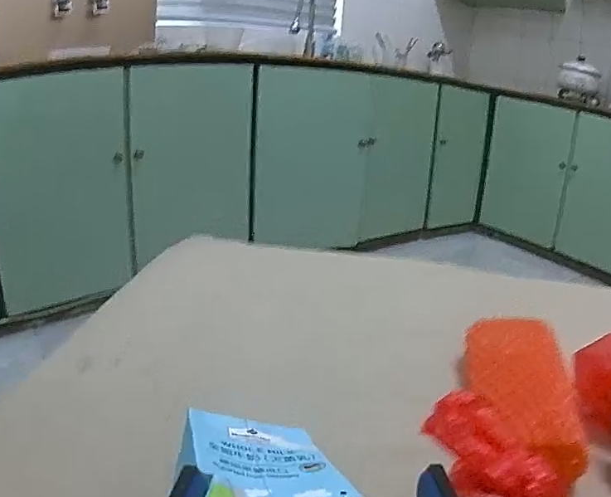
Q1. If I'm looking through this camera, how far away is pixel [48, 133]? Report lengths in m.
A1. Estimated at 1.279 m.

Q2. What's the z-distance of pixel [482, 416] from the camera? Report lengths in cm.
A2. Pixel [482, 416] sits about 19.0 cm away.

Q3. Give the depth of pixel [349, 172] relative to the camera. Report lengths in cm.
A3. It's about 197.5 cm away.

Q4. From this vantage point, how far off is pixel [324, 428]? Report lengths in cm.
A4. 26.5 cm.

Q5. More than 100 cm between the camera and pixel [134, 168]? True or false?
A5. true

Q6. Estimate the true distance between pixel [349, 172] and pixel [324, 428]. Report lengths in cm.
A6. That's roughly 176.3 cm.

